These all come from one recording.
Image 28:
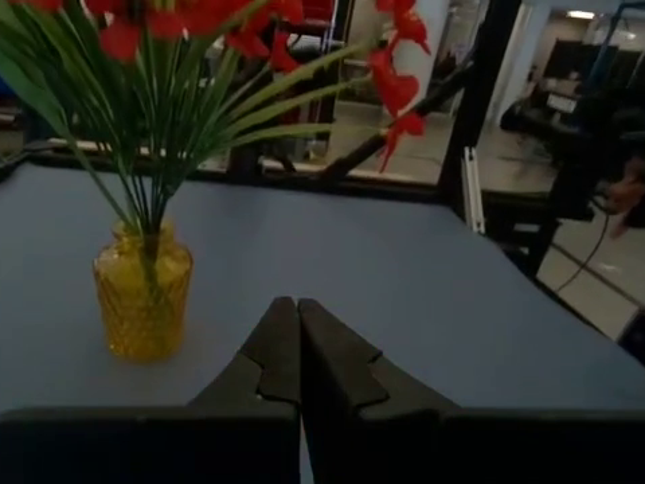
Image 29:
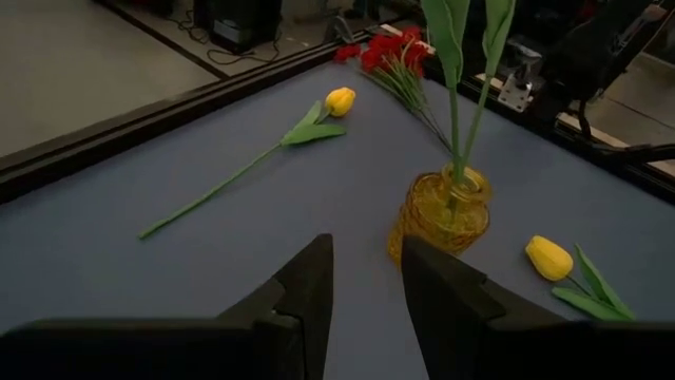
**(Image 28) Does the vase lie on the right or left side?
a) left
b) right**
a

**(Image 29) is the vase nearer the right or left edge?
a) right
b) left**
a

